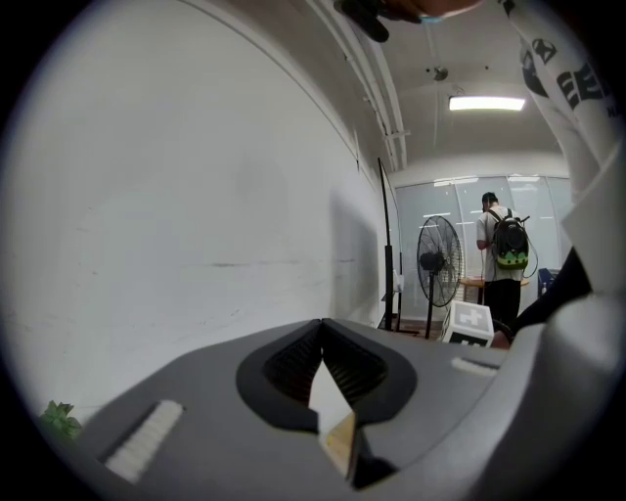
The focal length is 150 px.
**Relative to the camera, is the surface at (407, 227) farther off than the surface at (357, 241)?**
Yes

**In this picture, how far from the camera is the surface at (294, 164)? Answer in feet.**
2

**How far does the surface at (408, 250) lie from the point of view of this shot? Answer in feet.**
8

**Does the camera see the surface at (351, 130) from a shorter distance than the surface at (250, 289)?**
No

